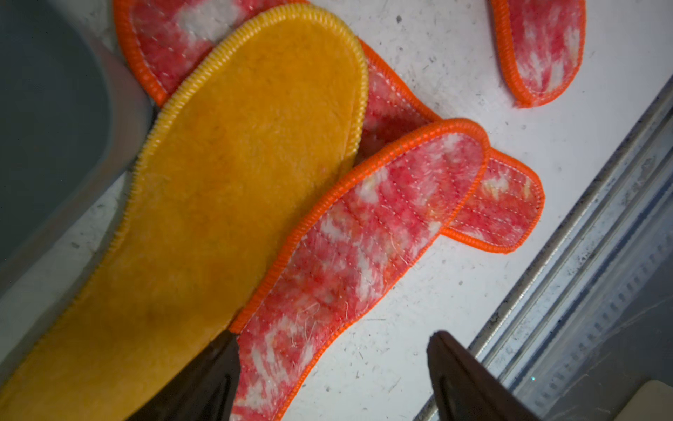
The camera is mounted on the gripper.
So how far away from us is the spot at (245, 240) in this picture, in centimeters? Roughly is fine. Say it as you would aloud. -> Eleven centimetres.
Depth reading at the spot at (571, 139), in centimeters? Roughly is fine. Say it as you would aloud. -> Sixteen centimetres.
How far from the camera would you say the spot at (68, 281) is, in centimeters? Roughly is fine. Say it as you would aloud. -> Eleven centimetres.
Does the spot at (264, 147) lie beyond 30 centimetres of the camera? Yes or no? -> No.
